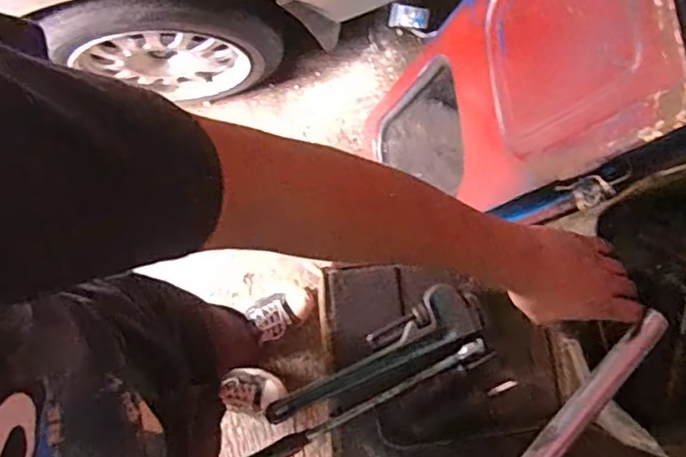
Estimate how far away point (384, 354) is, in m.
0.754
